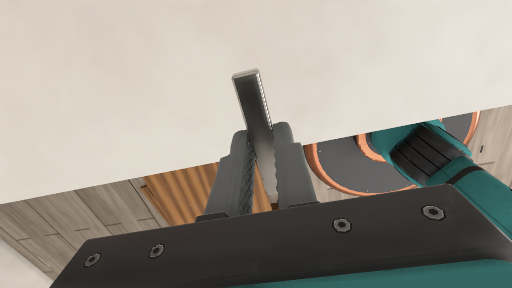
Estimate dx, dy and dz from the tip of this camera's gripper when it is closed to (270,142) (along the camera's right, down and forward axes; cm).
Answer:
(0.4, 0.2, -0.8)

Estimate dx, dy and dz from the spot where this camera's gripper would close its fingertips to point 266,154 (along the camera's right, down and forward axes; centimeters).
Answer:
(0.2, 1.0, -0.3)

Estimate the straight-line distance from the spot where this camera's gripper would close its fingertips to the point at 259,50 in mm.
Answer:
172

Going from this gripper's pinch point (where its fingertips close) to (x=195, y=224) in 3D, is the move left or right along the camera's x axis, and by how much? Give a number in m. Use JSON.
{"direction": "left", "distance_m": 0.023}

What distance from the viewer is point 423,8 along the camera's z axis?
255mm

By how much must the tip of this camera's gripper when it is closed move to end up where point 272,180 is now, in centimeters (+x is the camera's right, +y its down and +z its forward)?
(0.6, 2.9, 0.7)

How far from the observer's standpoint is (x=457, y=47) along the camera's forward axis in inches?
10.79

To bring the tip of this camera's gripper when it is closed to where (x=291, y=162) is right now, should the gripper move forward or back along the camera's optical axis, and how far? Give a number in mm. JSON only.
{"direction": "back", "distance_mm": 48}

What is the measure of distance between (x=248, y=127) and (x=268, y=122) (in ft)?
0.041

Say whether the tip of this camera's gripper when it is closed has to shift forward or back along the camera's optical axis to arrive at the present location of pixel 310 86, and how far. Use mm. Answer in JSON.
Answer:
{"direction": "forward", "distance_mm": 151}

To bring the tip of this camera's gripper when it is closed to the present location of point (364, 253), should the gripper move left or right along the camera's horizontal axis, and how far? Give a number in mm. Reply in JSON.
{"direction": "right", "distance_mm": 18}

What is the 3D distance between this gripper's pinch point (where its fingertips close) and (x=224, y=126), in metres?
0.193

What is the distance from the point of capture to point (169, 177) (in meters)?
0.868

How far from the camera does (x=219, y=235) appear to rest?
63mm

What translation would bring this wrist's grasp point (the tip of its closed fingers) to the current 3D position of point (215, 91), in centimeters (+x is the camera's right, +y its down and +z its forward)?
(-6.0, -6.8, 15.8)

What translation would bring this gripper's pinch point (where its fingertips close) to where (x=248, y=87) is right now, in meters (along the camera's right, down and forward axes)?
(-0.009, -0.028, -0.026)

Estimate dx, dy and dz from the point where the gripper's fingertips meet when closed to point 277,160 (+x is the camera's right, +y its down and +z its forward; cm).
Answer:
(0.5, 1.1, -4.3)

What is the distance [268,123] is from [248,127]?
13mm

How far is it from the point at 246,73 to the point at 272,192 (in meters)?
0.086

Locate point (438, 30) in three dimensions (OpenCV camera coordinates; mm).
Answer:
(213, -132, 266)
